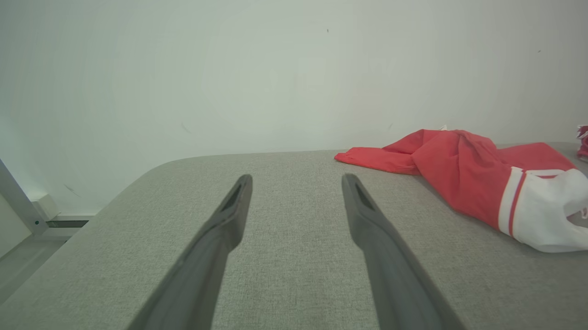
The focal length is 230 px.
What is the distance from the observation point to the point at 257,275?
22.5cm

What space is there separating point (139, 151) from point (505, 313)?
32.72 inches

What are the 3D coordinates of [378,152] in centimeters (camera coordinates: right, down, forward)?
(15.5, -4.2, 41.4)

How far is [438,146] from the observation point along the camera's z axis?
12.75 inches

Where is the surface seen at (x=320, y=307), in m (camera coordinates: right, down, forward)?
(0.023, 0.119, 0.197)

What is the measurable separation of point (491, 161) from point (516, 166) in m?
0.03

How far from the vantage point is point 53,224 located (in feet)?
2.36

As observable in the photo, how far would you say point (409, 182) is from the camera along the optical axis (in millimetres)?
345

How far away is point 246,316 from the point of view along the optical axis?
0.20 metres

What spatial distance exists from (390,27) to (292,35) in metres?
0.24

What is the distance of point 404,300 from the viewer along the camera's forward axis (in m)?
0.06

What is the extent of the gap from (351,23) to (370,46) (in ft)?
0.23

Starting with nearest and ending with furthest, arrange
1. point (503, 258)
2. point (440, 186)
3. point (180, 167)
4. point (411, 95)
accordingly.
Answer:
point (503, 258) < point (440, 186) < point (180, 167) < point (411, 95)

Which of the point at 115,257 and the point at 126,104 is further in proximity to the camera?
the point at 126,104

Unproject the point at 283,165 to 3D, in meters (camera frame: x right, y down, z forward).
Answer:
(-0.021, -0.018, 0.421)

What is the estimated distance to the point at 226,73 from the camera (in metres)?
0.57

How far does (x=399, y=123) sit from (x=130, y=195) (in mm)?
665

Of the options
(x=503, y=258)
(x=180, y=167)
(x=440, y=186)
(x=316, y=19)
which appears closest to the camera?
(x=503, y=258)

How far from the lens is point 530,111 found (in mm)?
619

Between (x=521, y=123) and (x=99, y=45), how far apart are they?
119.0cm

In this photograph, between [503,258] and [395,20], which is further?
[395,20]

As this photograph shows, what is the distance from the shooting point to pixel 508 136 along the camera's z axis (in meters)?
0.65

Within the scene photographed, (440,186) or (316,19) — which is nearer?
(440,186)
